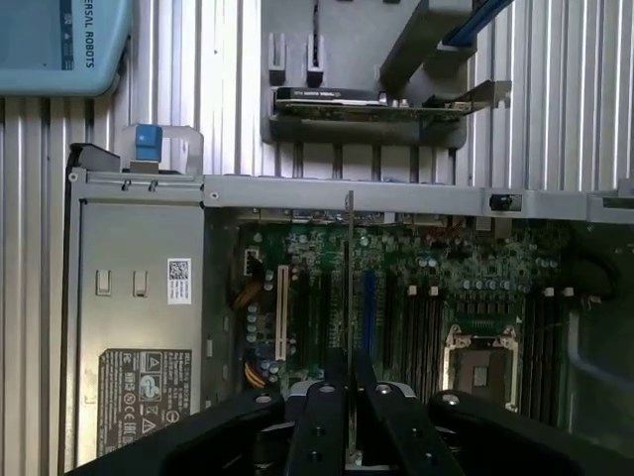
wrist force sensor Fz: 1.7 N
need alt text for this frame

A robot gripper above an open computer case with a green circuit board inside.

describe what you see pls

A wrist camera looks down past dark gripper fingers into an open computer chassis on a ribbed metal surface, with a card in a holder above it and part of a light blue Universal Robots device in the corner.

what's the real distance the spot at pixel (139, 132) to the spot at pixel (123, 104)
Use m. Return JSON.

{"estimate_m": 0.194}

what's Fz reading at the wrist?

1.7 N

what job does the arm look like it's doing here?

Inserting or removing a computer card

